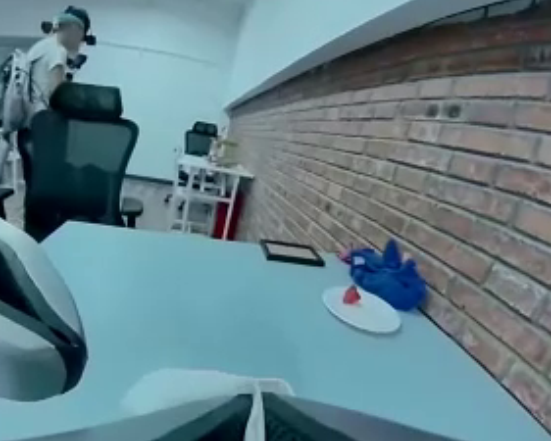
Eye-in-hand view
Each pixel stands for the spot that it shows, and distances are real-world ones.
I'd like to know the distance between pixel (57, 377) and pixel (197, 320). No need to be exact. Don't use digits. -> thirteen inches
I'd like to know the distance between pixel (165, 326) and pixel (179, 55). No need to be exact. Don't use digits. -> one hundred ninety-one inches
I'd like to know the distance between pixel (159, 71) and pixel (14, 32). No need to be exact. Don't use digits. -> one hundred three inches
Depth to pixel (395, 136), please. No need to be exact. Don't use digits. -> thirty-two inches
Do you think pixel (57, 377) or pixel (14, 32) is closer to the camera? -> pixel (57, 377)
